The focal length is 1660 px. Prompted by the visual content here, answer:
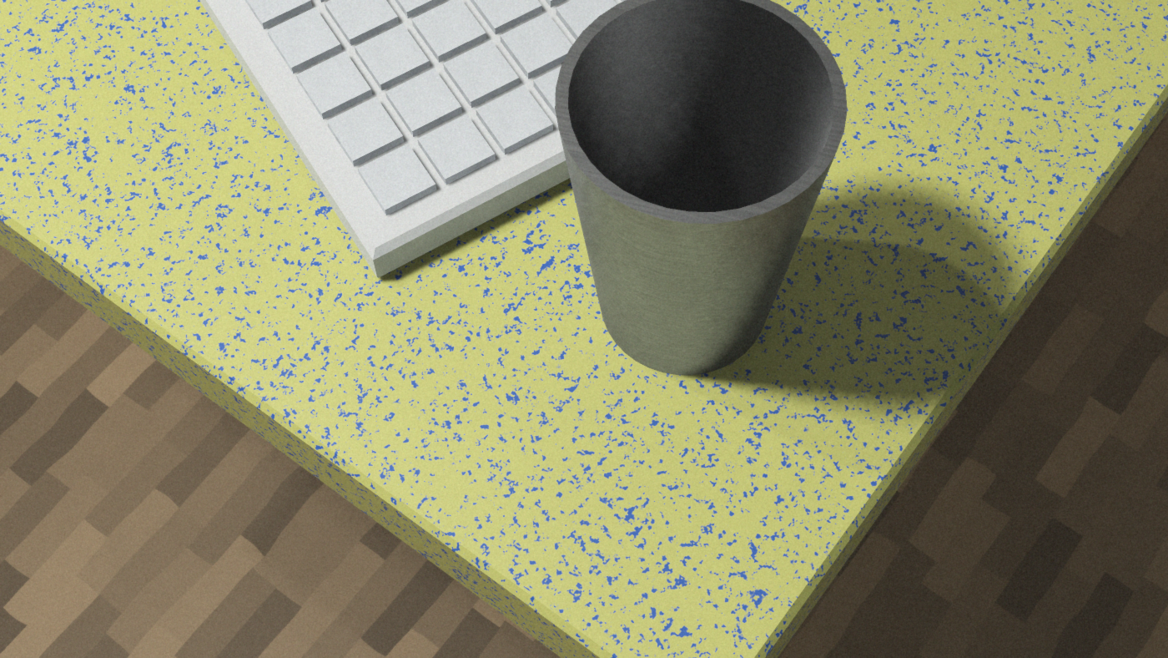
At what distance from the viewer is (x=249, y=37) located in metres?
0.490

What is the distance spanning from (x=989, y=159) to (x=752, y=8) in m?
0.122

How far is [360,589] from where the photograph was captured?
1.133m

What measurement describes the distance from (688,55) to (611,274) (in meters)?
0.057

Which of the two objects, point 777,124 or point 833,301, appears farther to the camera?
point 833,301

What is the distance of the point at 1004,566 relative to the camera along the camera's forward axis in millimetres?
1135

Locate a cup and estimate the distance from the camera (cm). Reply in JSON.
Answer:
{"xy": [696, 147], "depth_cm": 43.9}

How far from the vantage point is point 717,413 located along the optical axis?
0.446m

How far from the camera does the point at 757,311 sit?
42.7 cm

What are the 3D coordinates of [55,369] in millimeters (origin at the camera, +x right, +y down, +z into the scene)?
(-386, 30, 1215)

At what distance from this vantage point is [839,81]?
381mm

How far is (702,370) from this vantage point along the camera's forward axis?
44.9 centimetres

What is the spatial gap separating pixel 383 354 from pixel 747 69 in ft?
0.419

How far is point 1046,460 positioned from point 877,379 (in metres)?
0.766

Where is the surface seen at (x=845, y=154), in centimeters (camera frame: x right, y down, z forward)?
(7.6, -5.1, 48.5)

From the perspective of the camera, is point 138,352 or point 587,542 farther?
point 138,352

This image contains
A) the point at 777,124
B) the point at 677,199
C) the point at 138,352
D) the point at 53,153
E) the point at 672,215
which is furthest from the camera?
the point at 138,352

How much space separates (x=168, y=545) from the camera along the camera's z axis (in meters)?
1.150
